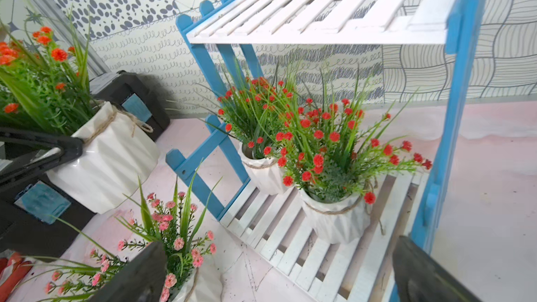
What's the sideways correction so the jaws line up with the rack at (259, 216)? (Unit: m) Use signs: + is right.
-0.029
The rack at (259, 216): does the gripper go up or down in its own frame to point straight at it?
down
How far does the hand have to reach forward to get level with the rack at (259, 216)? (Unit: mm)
213
